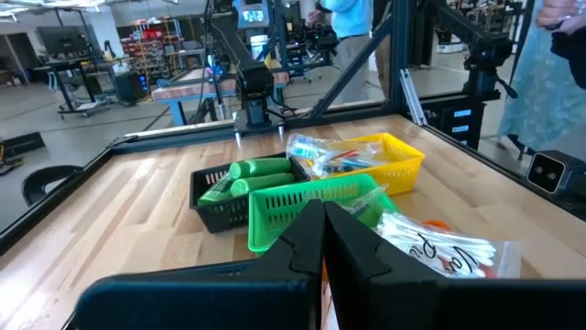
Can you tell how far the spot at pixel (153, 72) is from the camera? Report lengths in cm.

419.6 cm

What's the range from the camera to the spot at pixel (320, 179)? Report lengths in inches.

14.9 in

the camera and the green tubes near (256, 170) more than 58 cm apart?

No

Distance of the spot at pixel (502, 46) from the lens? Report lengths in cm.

71.6 cm

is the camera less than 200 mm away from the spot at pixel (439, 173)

No

